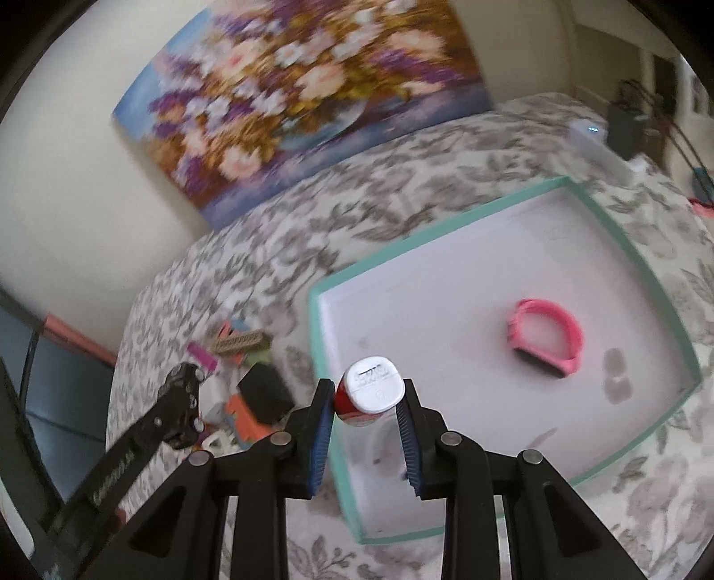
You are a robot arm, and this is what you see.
To swap the places of the pink wristband and the flower painting, which way in the image must the pink wristband move, right or left? Left
Which way should I push the flower painting to get it farther from the white cap at (373, 381): left or right, from the camera's view? Left
Would sliding the white cap at (373, 381) a little rightward in the image bring it nearer to the pink wristband? Yes
Which of the flower painting or the white cap at (373, 381) could a straight wire from the camera reach using the shorter length? The white cap
If the arm drove the camera straight at either of the pink wristband or the white cap at (373, 381) at the same speed, which would leave less time to stop before impact? The white cap
